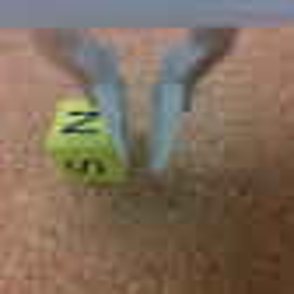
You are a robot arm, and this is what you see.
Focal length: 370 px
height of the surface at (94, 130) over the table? approximately 3.4cm
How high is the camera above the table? approximately 17.6cm
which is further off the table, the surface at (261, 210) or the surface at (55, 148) the surface at (55, 148)
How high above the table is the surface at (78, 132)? approximately 3.4cm
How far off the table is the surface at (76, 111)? approximately 3.4cm
